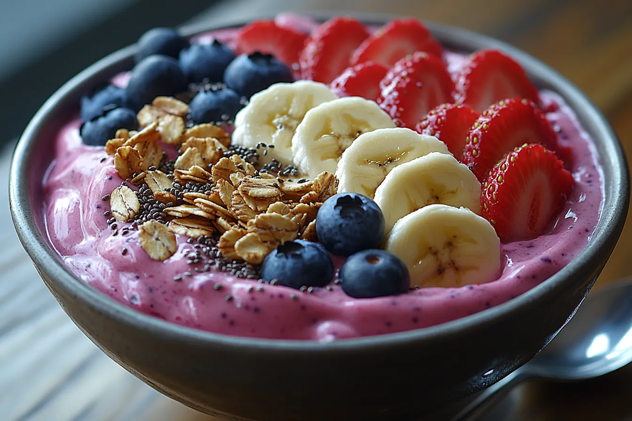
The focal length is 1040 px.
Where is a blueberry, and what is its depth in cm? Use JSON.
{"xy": [298, 265], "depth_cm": 25.2}
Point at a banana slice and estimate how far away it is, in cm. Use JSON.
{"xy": [446, 246], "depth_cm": 26.5}
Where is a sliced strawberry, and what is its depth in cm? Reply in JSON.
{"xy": [505, 134], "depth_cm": 29.7}
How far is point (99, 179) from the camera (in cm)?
28.6
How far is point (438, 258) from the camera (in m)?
0.265
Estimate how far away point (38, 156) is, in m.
0.308
